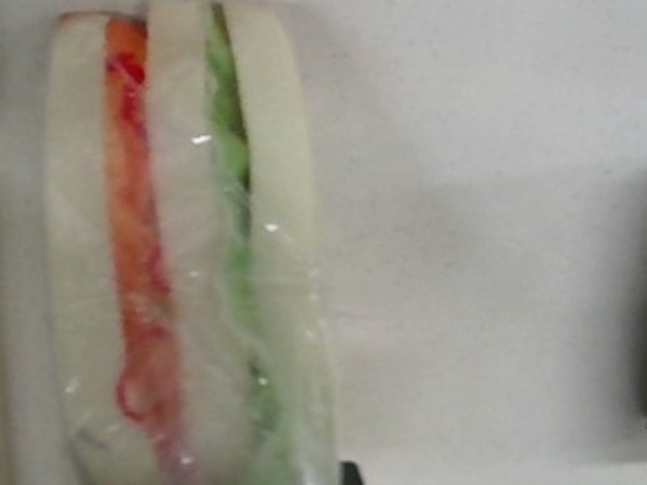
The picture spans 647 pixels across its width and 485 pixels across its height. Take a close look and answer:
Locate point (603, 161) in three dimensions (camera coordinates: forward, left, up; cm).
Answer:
(20.3, -6.4, 1.9)

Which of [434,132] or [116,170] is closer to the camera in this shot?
[116,170]

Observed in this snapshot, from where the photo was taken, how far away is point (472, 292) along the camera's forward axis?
0.212m

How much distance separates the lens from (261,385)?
0.133 metres

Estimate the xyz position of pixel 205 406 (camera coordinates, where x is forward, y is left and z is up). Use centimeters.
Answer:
(13.2, 1.8, -2.4)

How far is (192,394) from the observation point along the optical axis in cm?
13.2

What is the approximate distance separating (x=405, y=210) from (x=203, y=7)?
0.073m

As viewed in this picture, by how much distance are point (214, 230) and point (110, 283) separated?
0.72 inches

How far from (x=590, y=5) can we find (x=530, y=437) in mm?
109

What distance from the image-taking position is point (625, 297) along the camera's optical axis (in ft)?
0.710

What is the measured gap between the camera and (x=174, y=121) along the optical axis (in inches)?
5.44

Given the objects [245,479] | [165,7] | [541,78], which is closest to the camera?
[245,479]

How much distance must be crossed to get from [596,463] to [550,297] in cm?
5.0

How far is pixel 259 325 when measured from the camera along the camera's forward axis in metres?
0.135

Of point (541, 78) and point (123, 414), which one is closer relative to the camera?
point (123, 414)

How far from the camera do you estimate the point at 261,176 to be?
0.140 m

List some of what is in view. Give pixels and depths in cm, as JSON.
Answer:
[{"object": "sandwich", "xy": [181, 381], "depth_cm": 13.2}]

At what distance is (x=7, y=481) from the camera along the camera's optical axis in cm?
21.8
